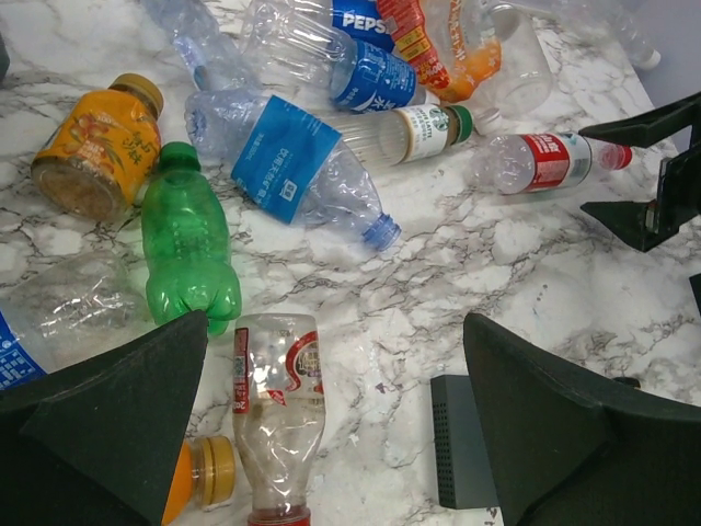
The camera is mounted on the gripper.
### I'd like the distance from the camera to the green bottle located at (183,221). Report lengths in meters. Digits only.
0.294

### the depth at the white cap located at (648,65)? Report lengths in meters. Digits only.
0.700

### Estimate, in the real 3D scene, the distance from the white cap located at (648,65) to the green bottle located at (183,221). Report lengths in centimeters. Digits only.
78.9

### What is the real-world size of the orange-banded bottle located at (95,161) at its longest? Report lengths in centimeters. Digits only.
12.1

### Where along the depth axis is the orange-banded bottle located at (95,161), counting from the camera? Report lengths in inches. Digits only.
11.0

